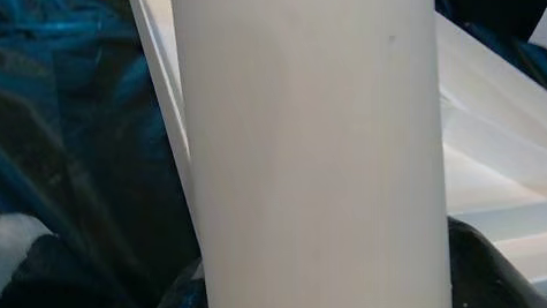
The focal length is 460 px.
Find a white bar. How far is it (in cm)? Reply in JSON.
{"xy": [305, 23], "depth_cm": 5.5}
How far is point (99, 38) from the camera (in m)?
0.396
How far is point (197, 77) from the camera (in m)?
0.062
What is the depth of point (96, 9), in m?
0.441
